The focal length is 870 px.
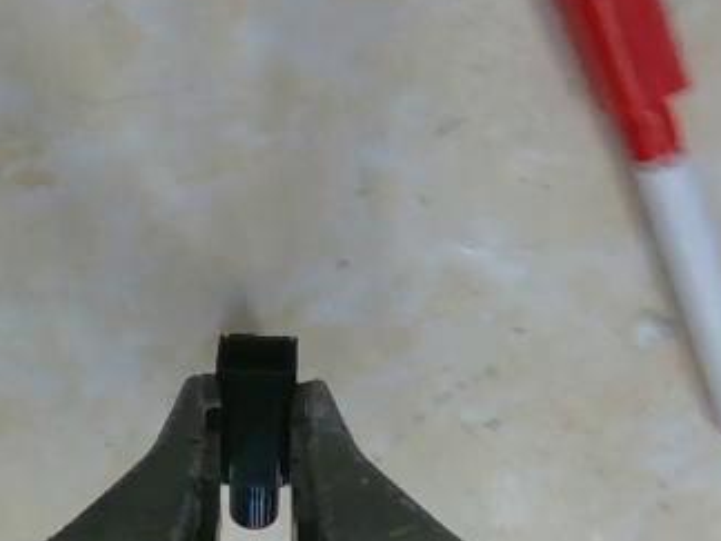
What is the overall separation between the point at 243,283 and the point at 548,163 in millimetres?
59

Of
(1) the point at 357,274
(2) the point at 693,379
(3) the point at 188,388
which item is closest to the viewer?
(3) the point at 188,388

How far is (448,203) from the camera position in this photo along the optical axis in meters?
0.159

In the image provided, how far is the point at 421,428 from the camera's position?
17.7 cm

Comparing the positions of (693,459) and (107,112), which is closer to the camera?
(107,112)

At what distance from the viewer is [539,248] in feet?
0.546

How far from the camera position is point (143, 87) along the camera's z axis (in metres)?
0.139

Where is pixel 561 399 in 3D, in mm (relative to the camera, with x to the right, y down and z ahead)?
(40, 26, 181)

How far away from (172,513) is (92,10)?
8.3 cm

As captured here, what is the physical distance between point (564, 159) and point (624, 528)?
89 mm

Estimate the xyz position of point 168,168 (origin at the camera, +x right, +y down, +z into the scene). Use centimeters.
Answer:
(-3.3, -1.7, 14.5)

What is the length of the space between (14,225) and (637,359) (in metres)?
0.123

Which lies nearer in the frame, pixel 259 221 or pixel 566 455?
pixel 259 221

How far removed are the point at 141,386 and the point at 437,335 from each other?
5.7 centimetres

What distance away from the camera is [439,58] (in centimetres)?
14.9

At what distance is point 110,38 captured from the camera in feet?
0.444

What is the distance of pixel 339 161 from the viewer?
0.152m

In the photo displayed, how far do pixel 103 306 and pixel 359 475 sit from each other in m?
0.070

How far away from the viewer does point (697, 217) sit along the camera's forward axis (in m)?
0.161

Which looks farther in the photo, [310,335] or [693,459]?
[693,459]

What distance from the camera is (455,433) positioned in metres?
0.179

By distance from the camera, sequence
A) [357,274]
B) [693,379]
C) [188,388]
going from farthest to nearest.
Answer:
1. [693,379]
2. [357,274]
3. [188,388]

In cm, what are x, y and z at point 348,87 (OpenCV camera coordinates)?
(-0.2, -3.0, 14.7)
